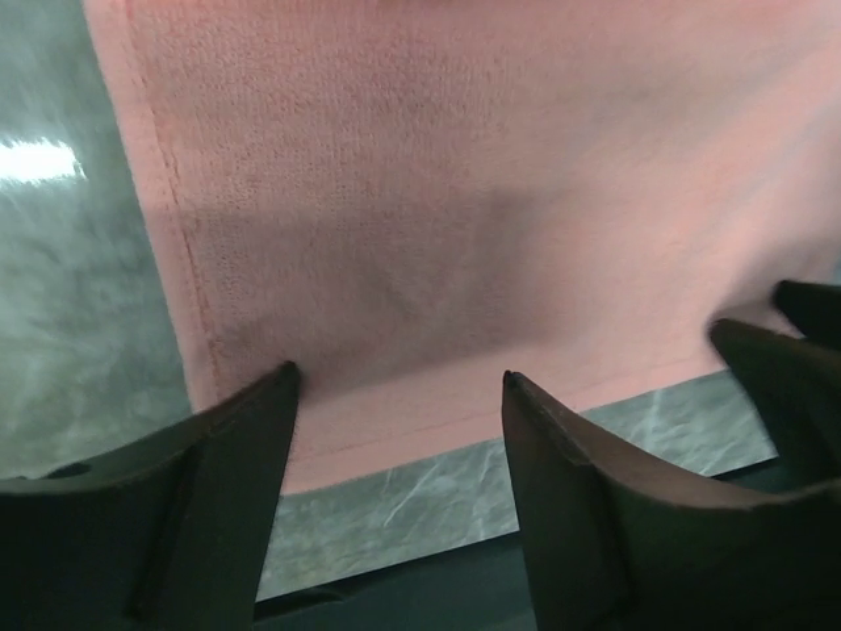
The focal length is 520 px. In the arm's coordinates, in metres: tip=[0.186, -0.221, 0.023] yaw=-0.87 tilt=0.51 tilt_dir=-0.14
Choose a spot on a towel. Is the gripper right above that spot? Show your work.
Towel: at (413, 200)
Going straight down, the gripper lands at: (384, 357)
Error right in the image: about 0.009 m
Error up in the image: about 0.049 m
Image right, in the arm's axes = (cos(yaw), sin(yaw)) = (cos(-0.87), sin(-0.87)) = (0.645, -0.764)
Image up, in the arm's axes = (-sin(yaw), cos(yaw)) = (0.764, 0.645)
Move = error right * image right + error up * image up = 0.009 * (0.645, -0.764) + 0.049 * (0.764, 0.645) = (0.043, 0.025) m
Target = tip + move = (0.186, -0.221) + (0.043, 0.025) = (0.229, -0.196) m
Length of the move = sqrt(0.043^2 + 0.025^2) = 0.050 m
Lined up (within 0.02 m)? 0.050 >= 0.02, so no
